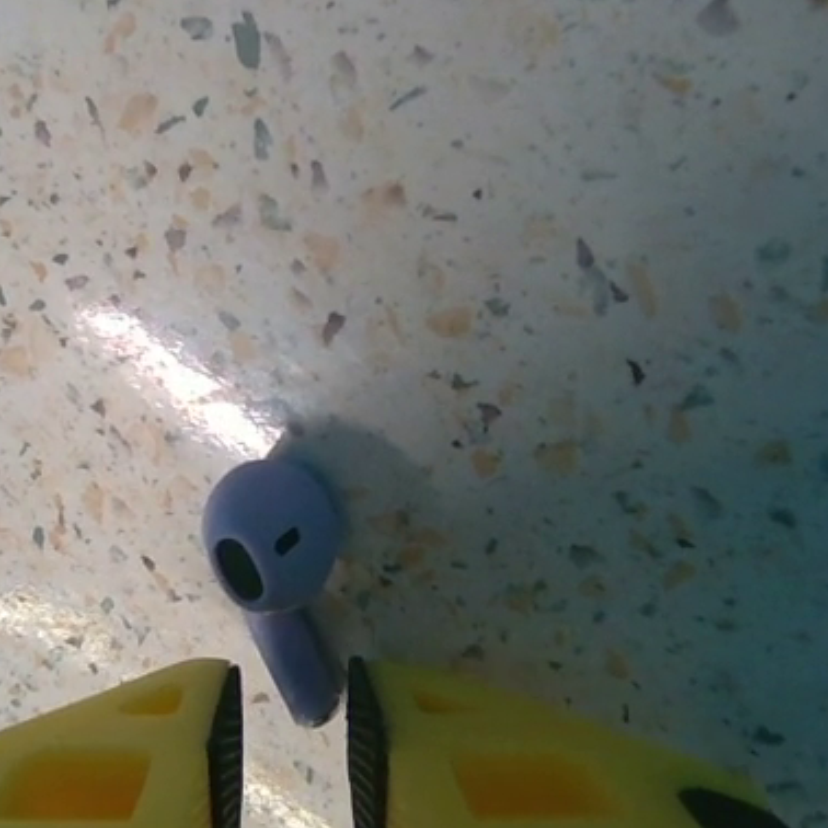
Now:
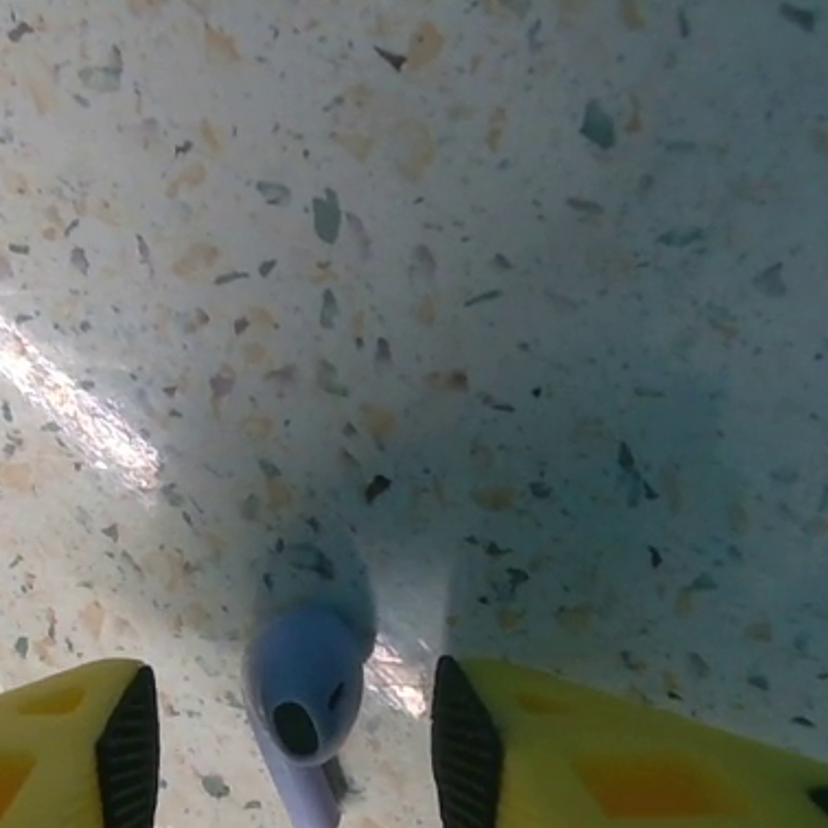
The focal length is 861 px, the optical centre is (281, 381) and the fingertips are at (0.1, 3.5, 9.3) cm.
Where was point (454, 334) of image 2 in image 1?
[384, 143]
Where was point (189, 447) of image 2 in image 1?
[155, 308]
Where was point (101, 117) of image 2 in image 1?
out of view
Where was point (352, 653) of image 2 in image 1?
[318, 505]
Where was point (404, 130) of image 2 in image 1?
out of view
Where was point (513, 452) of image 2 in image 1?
[463, 266]
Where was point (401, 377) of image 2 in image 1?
[339, 200]
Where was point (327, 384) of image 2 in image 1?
[270, 220]
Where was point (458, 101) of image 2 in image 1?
out of view
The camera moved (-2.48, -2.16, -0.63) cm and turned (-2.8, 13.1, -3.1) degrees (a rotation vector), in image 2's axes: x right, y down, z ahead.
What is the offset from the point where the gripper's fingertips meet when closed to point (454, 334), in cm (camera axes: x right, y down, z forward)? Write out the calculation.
Same point in image 1: (384, 143)
Lens distortion: small
With the camera's turn undone = (384, 143) rotated by (2.8, -13.1, 3.1) degrees = (200, 98)
Disparity in x = 200 - 454 = -254 px
Pixels from centre = 200 - 281 = -81 px
Depth = (focal length · move right - pixels from centre · move ahead) / disparity = (861 · (-2.48) - (-81) · (-0.63)) / (-254) = (-2135.28 - 51.03) / (-254) = -2186.31 / (-254) = 8.6 cm
Right of the camera = (x - centre x) · depth / focal length = (454 - 281) · 8.6 / 861 = 1.7 cm
Down from the camera = (y - centre y) · depth / focal length = (334 - 381) · 8.6 / 861 = -0.5 cm
Offset = (right, down, depth) - fingertips = (1.7, -0.5, 8.6) - (0.1, 3.5, 9.3) = (1.6, -4.0, -0.7) cm
Would the fingertips close on that exact spot? no
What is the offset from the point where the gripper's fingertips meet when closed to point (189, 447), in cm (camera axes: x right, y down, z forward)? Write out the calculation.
Same point in image 1: (155, 308)
Lens distortion: small
With the camera's turn undone = (155, 308) rotated by (2.8, -13.1, 3.1) degrees = (-52, 247)
Disparity in x = -52 - 189 = -241 px
Pixels from centre = -52 - 281 = -333 px
Depth = (focal length · move right - pixels from centre · move ahead) / disparity = (861 · (-2.48) - (-333) · (-0.63)) / (-241) = (-2135.28 - 209.79) / (-241) = -2345.07 / (-241) = 9.7 cm
Right of the camera = (x - centre x) · depth / focal length = (189 - 281) · 9.7 / 861 = -1.0 cm
Down from the camera = (y - centre y) · depth / focal length = (447 - 381) · 9.7 / 861 = 0.7 cm
Offset = (right, down, depth) - fingertips = (-1.0, 0.7, 9.7) - (0.1, 3.5, 9.3) = (-1.1, -2.8, 0.4) cm
Would the fingertips close on that exact spot? no
